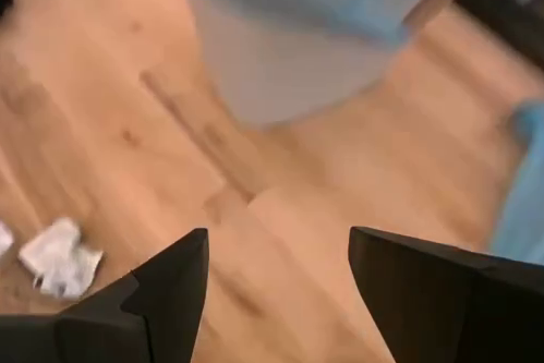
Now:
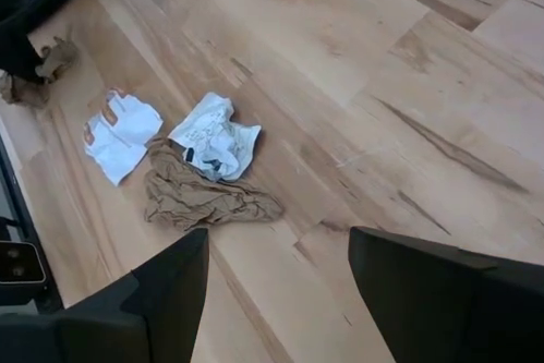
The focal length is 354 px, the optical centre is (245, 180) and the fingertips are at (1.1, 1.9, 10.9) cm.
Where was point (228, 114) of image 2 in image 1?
[76, 240]
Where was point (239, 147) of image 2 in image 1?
[83, 273]
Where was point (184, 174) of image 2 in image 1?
[33, 293]
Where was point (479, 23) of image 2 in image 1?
[252, 198]
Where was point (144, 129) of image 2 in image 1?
out of view
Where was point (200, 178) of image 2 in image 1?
[47, 297]
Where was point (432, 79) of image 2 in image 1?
[223, 233]
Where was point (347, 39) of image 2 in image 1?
[173, 191]
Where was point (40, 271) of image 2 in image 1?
out of view
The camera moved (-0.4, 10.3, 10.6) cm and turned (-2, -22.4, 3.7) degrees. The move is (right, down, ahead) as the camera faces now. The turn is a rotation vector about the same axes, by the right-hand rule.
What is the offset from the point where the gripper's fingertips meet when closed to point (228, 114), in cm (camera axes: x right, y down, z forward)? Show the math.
In image 1: (76, 240)
Lens distortion: small
Corrected for the turn = (76, 240) rotated by (2, 22.4, -3.7) degrees = (229, 228)
Shift in y = 228 - 114 = 114 px
Pixels from centre = 228 - 180 = 48 px
Depth = (focal length * move down - pixels from centre * move ahead) / shift = (354 * 10.3 - 48 * 10.6) / 114 = (3646.2 - 508.8) / 114 = 3137.4 / 114 = 27.5 cm
Right of the camera = (x - centre x) * depth / focal length = (228 - 245) * 27.5 / 354 = -1.3 cm
Down from the camera = (y - centre y) * depth / focal length = (114 - 180) * 27.5 / 354 = -5.1 cm
From the fingertips = (right, down, depth) - fingertips = (-1.3, -5.1, 27.5) - (1.1, 1.9, 10.9) = (-2.4, -7.0, 16.6) cm
Between the fingers? no
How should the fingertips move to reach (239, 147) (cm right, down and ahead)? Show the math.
In image 1: (83, 273)
Lens distortion: small
Corrected for the turn = (83, 273) rotated by (2, 22.4, -3.7) degrees = (237, 257)
Shift in y = 257 - 147 = 110 px
Pixels from centre = 257 - 180 = 77 px
Depth = (focal length * move down - pixels from centre * move ahead) / shift = (354 * 10.3 - 77 * 10.6) / 110 = (3646.2 - 816.2) / 110 = 2830 / 110 = 25.7 cm
Right of the camera = (x - centre x) * depth / focal length = (239 - 245) * 25.7 / 354 = -0.4 cm
Down from the camera = (y - centre y) * depth / focal length = (147 - 180) * 25.7 / 354 = -2.4 cm
From the fingertips = (right, down, depth) - fingertips = (-0.4, -2.4, 25.7) - (1.1, 1.9, 10.9) = (-1.5, -4.3, 14.8) cm
Between the fingers? no
